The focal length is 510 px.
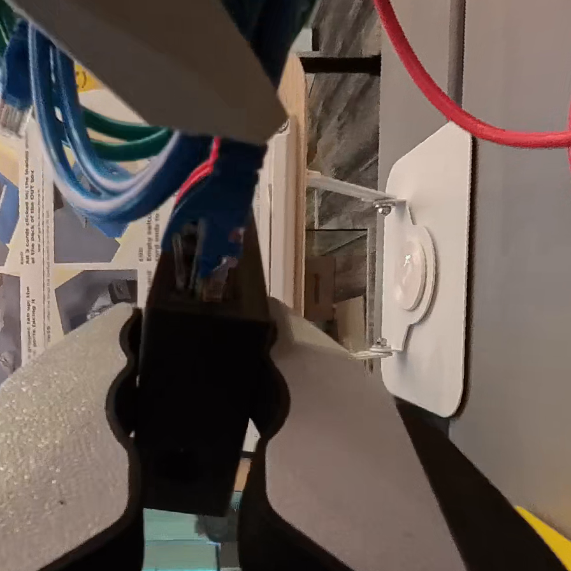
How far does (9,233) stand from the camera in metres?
0.44

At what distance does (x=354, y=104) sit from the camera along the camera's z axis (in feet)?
10.90

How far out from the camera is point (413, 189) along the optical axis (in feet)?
1.62

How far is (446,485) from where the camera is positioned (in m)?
0.08

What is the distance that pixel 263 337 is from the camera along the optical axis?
9.6 cm

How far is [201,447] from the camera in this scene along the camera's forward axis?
10.3cm

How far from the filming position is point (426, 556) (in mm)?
68

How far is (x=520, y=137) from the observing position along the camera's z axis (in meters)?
0.27
